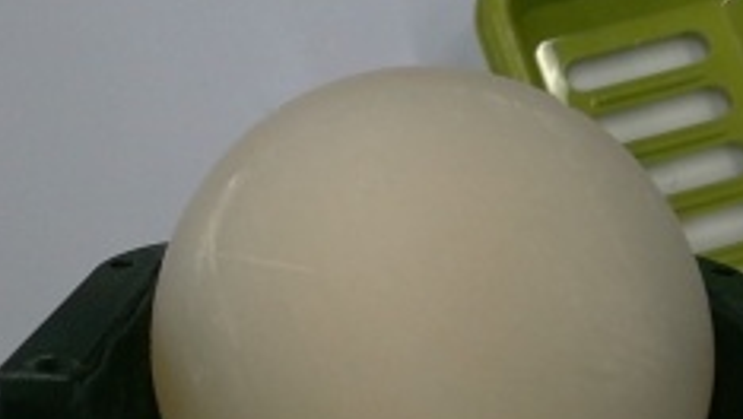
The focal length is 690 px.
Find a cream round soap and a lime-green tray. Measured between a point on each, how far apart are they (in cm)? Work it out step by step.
Cream round soap: pixel (433, 328), depth ≈ 7.2 cm
Lime-green tray: pixel (677, 14), depth ≈ 19.7 cm
Offset across the image ≈ 11.3 cm
Depth offset = 19.7 - 7.2 = 12.5 cm
Total distance = √(offset across the image² + depth offset²) = √(11.3² + 12.5²) = 16.9 cm
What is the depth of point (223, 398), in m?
0.075
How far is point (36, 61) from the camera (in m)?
0.216
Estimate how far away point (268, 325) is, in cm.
7.4
